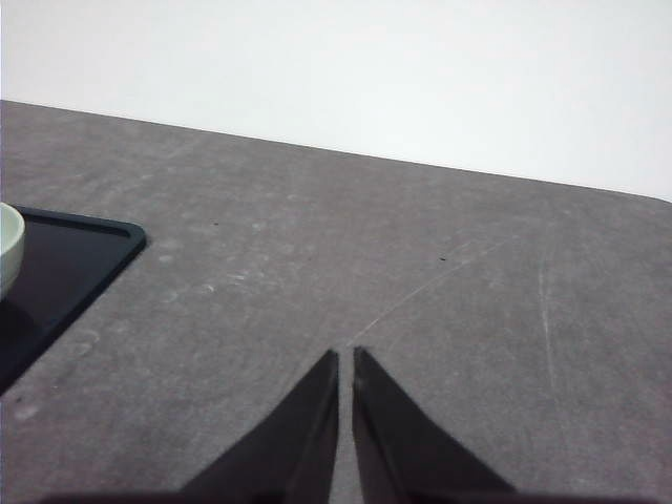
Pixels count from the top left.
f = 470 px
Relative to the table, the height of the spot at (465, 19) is 7.8 inches.
